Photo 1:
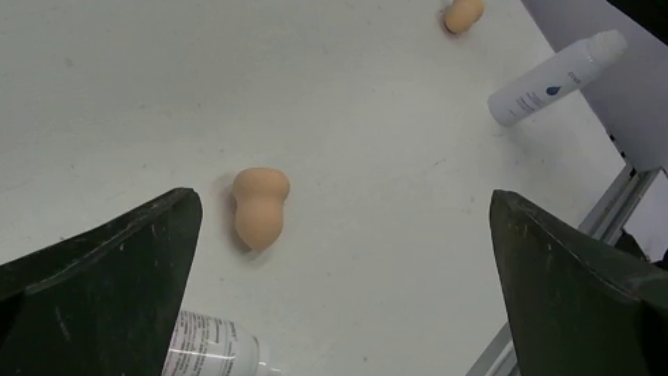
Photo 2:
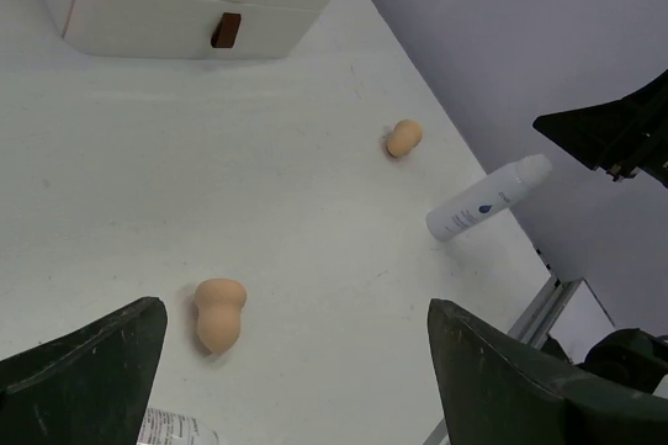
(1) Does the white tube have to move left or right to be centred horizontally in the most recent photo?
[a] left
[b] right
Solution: a
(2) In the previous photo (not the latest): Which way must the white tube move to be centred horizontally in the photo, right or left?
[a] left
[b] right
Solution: a
